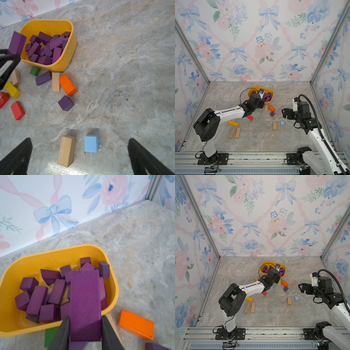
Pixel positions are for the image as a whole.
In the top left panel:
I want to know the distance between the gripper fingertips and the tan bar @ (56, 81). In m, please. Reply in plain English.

Measured at the fingertips, my distance to the tan bar @ (56, 81) is 0.277 meters.

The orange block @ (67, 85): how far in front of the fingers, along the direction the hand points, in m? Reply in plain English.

For the fingertips to be even with the orange block @ (67, 85), the arm must advance 0.219 meters.

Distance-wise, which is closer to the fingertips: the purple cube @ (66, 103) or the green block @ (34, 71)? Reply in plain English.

Between the purple cube @ (66, 103) and the green block @ (34, 71), the closer to the fingers is the purple cube.

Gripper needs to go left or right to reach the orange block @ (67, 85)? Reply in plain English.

To reach the orange block @ (67, 85), the hand has to go left.

